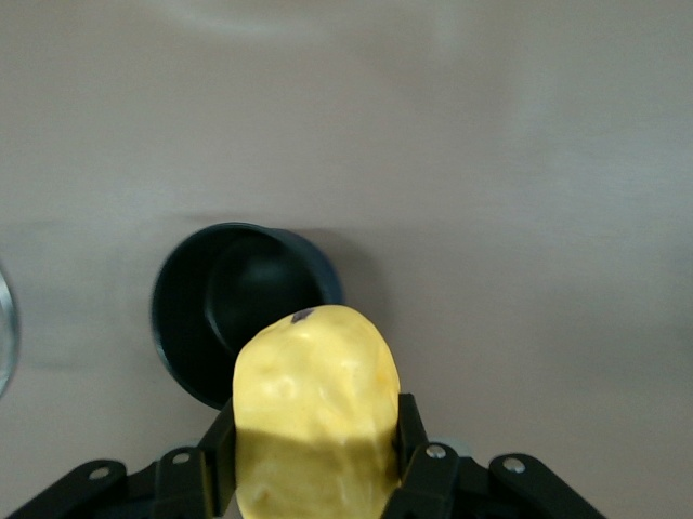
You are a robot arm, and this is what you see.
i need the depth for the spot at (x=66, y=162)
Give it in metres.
0.486 m.
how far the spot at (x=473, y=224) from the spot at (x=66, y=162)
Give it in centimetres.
46.5 cm.
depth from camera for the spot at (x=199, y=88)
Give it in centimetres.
44.5 cm.
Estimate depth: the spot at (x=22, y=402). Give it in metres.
0.526 m.
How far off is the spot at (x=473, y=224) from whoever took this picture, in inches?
15.7 in.
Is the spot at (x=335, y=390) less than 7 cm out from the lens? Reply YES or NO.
NO.
